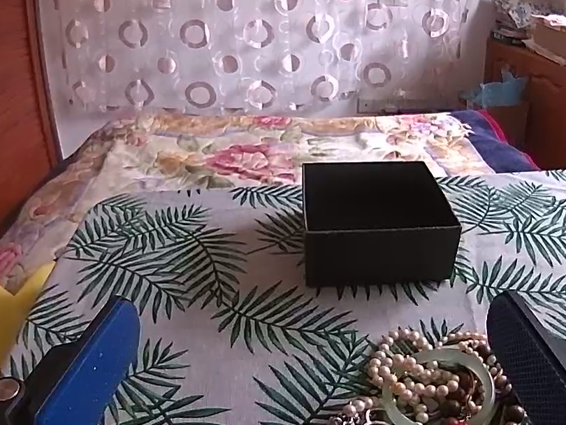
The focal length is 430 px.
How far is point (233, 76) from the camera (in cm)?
217.0
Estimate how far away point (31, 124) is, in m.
1.107
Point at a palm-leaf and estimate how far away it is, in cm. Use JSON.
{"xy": [277, 319], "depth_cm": 32.2}
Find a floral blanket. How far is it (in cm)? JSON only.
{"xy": [160, 149], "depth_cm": 130.8}
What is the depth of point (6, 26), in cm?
92.3
